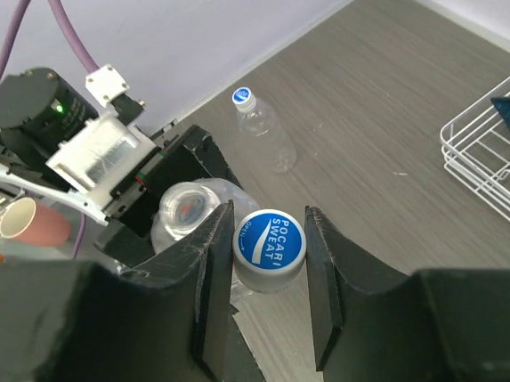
Determine the physical width of the pink cup. Use inches. Reply in plain English.
Approximately 3.3 inches.

What distance separates the bottle cap seen at (270, 240) from the camera? Use inches. Reply in plain English.
5.2 inches.

Give the 3D distance separating the bottle cap seen at (270, 240) and the pink cup seen at (28, 222). Use inches. Reply in plain English.
About 29.8 inches.

